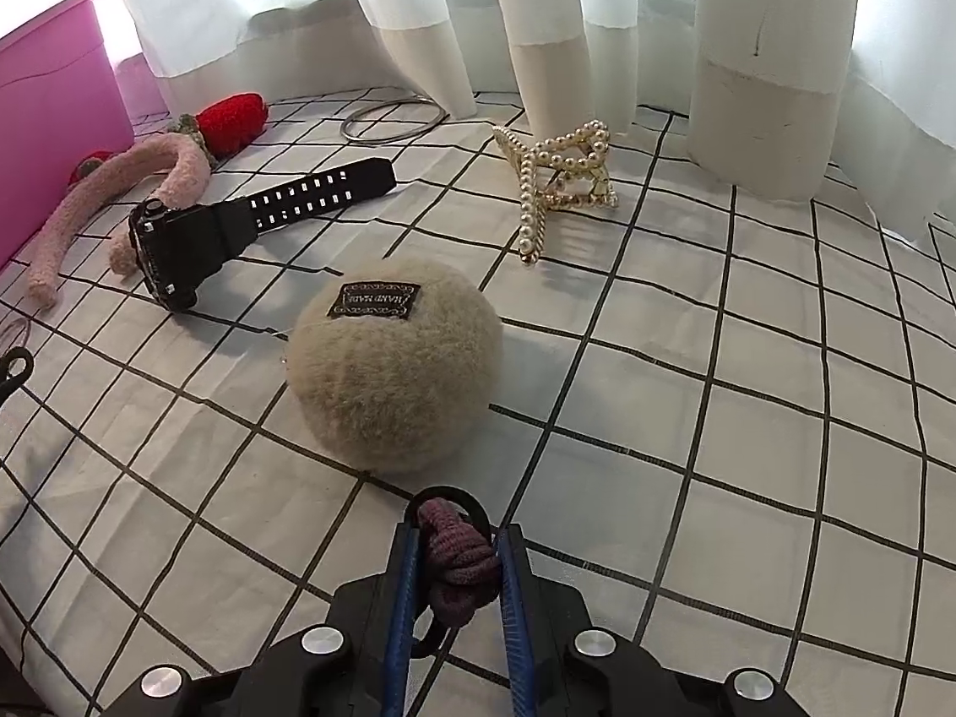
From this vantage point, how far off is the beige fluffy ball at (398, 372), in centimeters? That's 13.6 cm.
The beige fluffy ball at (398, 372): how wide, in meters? Approximately 0.065 m.
